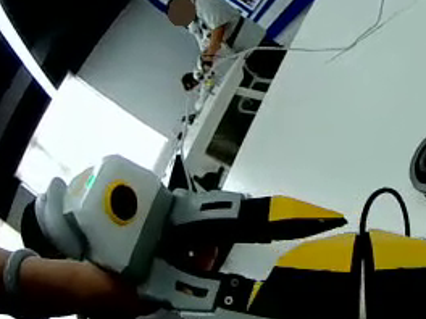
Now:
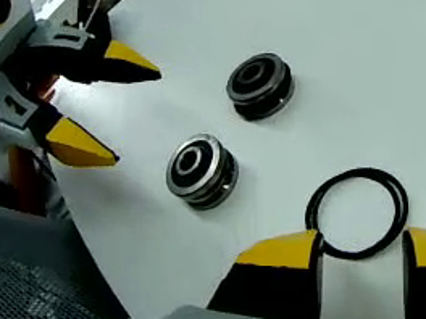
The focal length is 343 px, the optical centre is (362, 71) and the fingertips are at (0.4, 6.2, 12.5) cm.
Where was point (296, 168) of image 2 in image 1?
out of view
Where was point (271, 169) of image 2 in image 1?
out of view
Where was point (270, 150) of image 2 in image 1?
out of view
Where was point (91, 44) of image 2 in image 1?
[247, 206]
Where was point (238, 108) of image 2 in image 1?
out of view
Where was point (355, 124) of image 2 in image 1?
out of view
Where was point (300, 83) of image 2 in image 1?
out of view
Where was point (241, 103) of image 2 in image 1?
out of view
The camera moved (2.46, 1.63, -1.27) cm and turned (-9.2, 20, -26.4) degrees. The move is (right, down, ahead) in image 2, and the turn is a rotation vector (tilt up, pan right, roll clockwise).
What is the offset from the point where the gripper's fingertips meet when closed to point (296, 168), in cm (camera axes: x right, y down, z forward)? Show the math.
In image 1: out of view, so can't triangulate
Depth by eye ≈ 17.2 cm
Right of the camera ≈ -3.5 cm
Down from the camera ≈ 5.1 cm
From the fingertips = (right, down, depth) - fingertips = (-3.5, 5.1, 17.2) - (0.4, 6.2, 12.5) = (-3.9, -1.1, 4.7) cm
Would the fingertips close on that exact spot? no
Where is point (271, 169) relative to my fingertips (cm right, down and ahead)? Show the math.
In image 1: out of view, so can't triangulate
Depth by eye ≈ 17.5 cm
Right of the camera ≈ -4.9 cm
Down from the camera ≈ 5.4 cm
From the fingertips = (right, down, depth) - fingertips = (-4.9, 5.4, 17.5) - (0.4, 6.2, 12.5) = (-5.3, -0.8, 5.0) cm
Would the fingertips close on that exact spot? no
